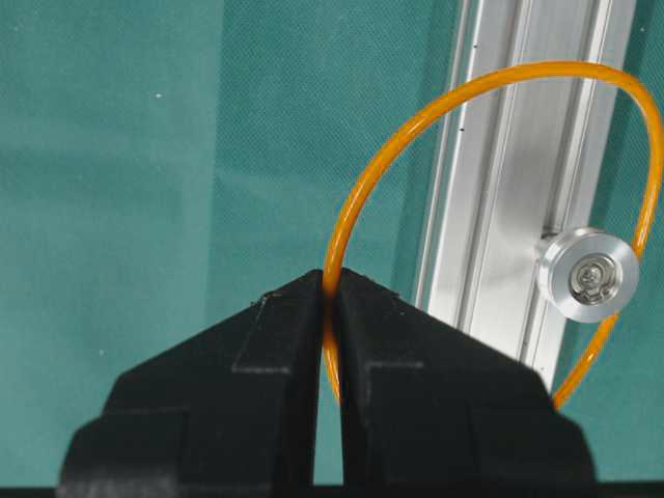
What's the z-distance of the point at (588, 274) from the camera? approx. 0.245 m
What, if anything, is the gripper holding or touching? It appears to be holding an orange cable between its black fingers.
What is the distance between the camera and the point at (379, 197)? approx. 0.300 m
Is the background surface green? Yes, it's green.
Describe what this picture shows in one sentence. Black gripper fingers are at an orange cable that loops over a silver metal rail and past a round metal post, on a green surface.
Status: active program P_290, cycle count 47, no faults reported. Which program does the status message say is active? P_290
